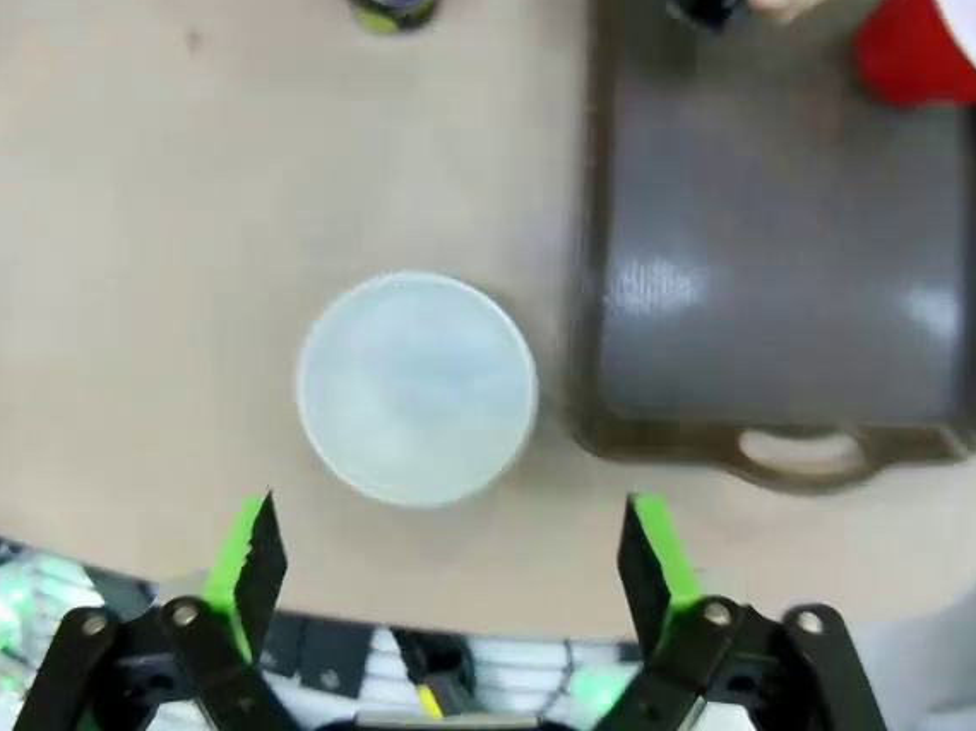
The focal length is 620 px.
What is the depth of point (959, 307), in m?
0.292
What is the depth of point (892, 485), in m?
0.311
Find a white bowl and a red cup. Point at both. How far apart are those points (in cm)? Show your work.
White bowl: at (416, 372), depth ≈ 33.5 cm
Red cup: at (922, 29), depth ≈ 20.6 cm
Gap across the image ≈ 29.7 cm
Depth gap = 33.5 − 20.6 = 12.9 cm
Total distance = √(gap across the image² + depth gap²) = √(29.7² + 12.9²) = 32.4 cm
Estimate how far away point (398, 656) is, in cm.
50.9
